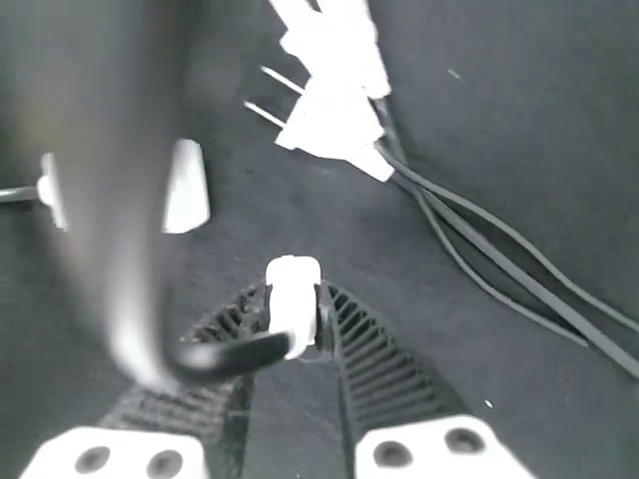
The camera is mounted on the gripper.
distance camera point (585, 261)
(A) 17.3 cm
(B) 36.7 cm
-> (A)
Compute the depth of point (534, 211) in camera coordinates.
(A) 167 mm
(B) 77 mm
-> (A)
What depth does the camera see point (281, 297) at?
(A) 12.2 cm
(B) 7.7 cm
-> (A)
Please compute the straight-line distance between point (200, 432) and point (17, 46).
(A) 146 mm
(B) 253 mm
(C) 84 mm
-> (A)
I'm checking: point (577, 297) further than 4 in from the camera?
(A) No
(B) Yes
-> (B)
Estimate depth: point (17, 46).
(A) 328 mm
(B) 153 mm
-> (B)
